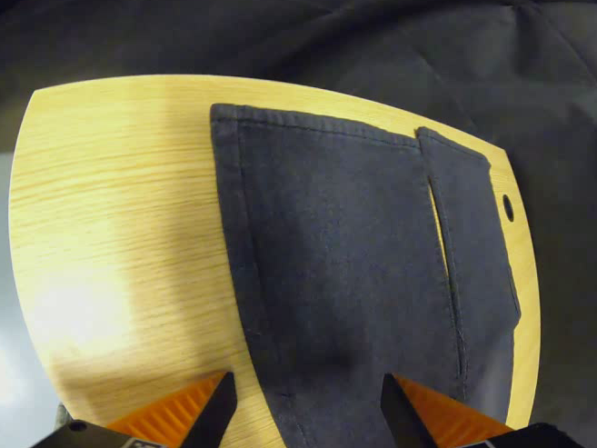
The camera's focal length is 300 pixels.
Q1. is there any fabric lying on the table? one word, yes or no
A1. yes

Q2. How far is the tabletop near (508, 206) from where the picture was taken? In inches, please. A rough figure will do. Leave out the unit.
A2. 19

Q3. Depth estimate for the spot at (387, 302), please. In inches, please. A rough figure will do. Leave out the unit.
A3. 9

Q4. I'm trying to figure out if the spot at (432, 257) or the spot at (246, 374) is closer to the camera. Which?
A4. spot at (246, 374)

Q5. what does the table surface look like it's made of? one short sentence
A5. It looks like light wood with a visible grain.

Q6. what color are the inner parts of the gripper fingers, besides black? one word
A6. orange

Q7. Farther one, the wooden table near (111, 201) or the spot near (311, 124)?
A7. spot near (311, 124)

